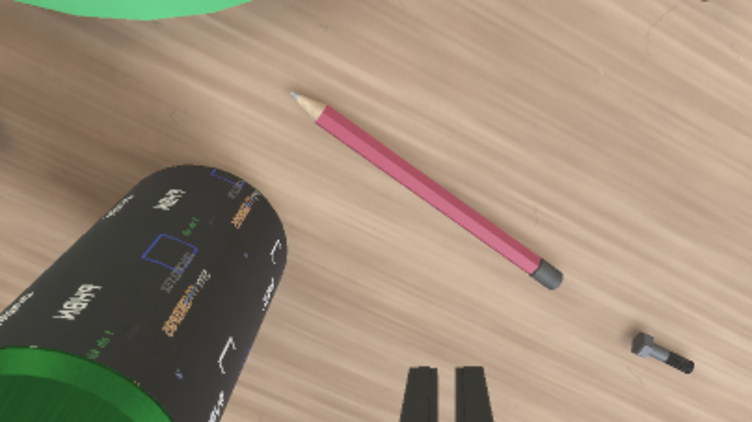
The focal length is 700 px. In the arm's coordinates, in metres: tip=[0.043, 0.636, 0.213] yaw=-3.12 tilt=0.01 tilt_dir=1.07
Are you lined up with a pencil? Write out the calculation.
Pencil: at (430, 192)
Going straight down, the gripper lands at: (447, 169)
Error right in the image ≈ -0.006 m
Error up in the image ≈ -0.006 m
Image right, in the arm's axes = (cos(yaw), sin(yaw)) = (cos(-3.12), sin(-3.12)) = (-1.000, -0.022)
Image up, in the arm's axes = (-sin(yaw), cos(yaw)) = (0.022, -1.000)
Move = error right × image right + error up × image up = -0.006 × (-1.000, -0.022) + (-0.006) × (0.022, -1.000) = (0.006, 0.006) m
Target = tip + move = (0.043, 0.636) + (0.006, 0.006) = (0.049, 0.642) m
Distance to move = √(0.006² + 0.006²) = 0.008 m
Lined up (within 0.02 m)? 0.008 < 0.02, so yes
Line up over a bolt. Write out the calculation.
Bolt: at (659, 354)
Going straight down, the gripper lands at: (447, 169)
Error right in the image ≈ 0.088 m
Error up in the image ≈ -0.080 m
Image right, in the arm's axes = (cos(yaw), sin(yaw)) = (cos(-3.12), sin(-3.12)) = (-1.000, -0.022)
Image up, in the arm's axes = (-sin(yaw), cos(yaw)) = (0.022, -1.000)
Move = error right × image right + error up × image up = 0.088 × (-1.000, -0.022) + (-0.080) × (0.022, -1.000) = (-0.090, 0.078) m
Target = tip + move = (0.043, 0.636) + (-0.090, 0.078) = (-0.047, 0.714) m
Distance to move = √((-0.090)² + 0.078²) = 0.119 m
Lined up already (within 0.02 m)? 0.119 ≥ 0.02, so no
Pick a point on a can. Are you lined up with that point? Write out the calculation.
Can: at (107, 370)
Going straight down, the gripper lands at: (447, 169)
Error right in the image ≈ -0.077 m
Error up in the image ≈ -0.002 m
Image right, in the arm's axes = (cos(yaw), sin(yaw)) = (cos(-3.12), sin(-3.12)) = (-1.000, -0.022)
Image up, in the arm's axes = (-sin(yaw), cos(yaw)) = (0.022, -1.000)
Move = error right × image right + error up × image up = -0.077 × (-1.000, -0.022) + (-0.002) × (0.022, -1.000) = (0.077, 0.004) m
Target = tip + move = (0.043, 0.636) + (0.077, 0.004) = (0.120, 0.640) m
Distance to move = √(0.077² + 0.004²) = 0.077 m
Lined up (within 0.02 m)? 0.077 ≥ 0.02, so no
